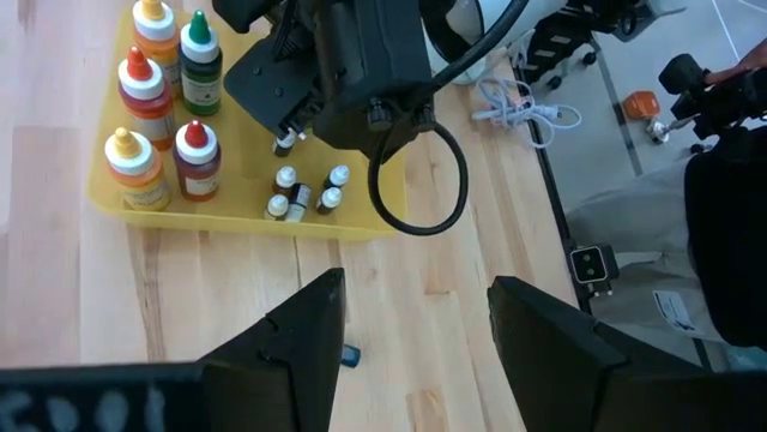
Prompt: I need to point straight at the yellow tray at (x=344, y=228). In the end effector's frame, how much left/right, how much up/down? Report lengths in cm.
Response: It's 4.9 cm to the left and 7.0 cm down in the gripper's frame.

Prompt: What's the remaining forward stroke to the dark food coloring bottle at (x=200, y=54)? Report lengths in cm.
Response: Looks like 23.3 cm.

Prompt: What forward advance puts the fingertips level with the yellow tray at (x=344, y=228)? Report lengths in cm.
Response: 22.5 cm in the pointing direction.

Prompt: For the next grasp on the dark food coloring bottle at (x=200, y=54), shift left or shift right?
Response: Looks like left.

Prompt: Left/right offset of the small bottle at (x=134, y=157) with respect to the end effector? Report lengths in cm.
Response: My estimate is 18.1 cm to the left.

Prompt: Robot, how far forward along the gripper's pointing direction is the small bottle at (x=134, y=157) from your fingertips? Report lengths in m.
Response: 0.161 m more.

